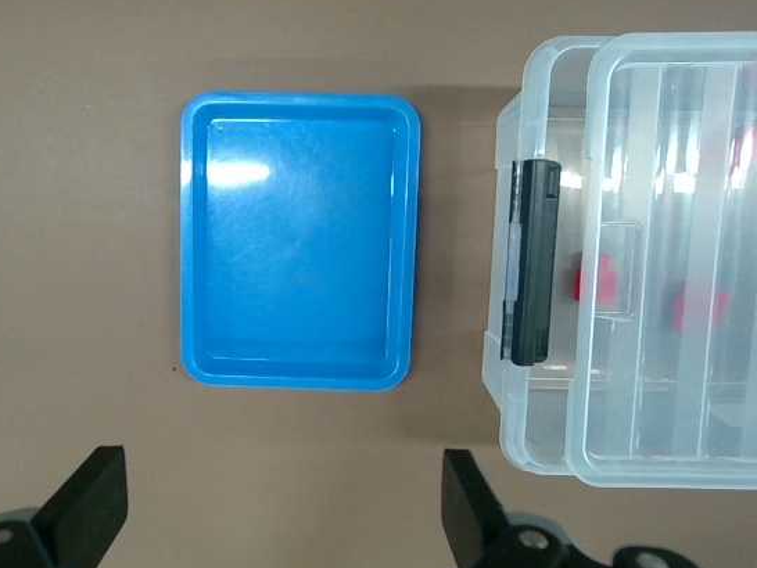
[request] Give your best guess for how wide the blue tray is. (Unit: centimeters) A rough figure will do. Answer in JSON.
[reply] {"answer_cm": 27}
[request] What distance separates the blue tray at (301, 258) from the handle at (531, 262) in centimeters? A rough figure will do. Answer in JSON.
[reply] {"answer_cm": 27}
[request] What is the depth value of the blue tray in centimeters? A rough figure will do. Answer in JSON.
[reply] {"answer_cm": 64}
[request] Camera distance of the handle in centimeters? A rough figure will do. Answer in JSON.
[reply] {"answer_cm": 46}
